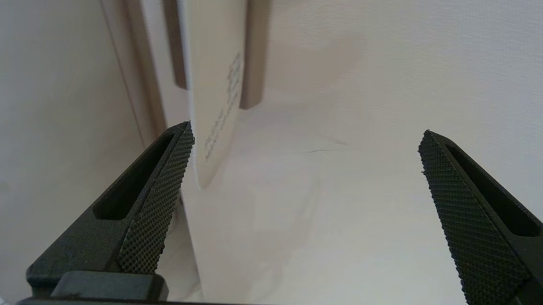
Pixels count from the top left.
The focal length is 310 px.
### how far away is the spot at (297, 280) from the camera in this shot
Measured from the camera, the spot at (297, 280) is 16.6 inches away.

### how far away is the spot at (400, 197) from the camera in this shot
Measured from the camera, the spot at (400, 197) is 9.3 inches away.

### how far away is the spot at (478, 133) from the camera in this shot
Measured from the camera, the spot at (478, 133) is 6.9 inches away.

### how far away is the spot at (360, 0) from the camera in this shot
Measured from the camera, the spot at (360, 0) is 6.2 inches away.

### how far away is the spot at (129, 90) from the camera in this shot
Measured from the camera, the spot at (129, 90) is 26.2 inches away.

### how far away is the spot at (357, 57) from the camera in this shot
Measured from the camera, the spot at (357, 57) is 7.1 inches away.

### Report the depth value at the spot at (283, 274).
The scene depth at the spot at (283, 274) is 17.0 inches.

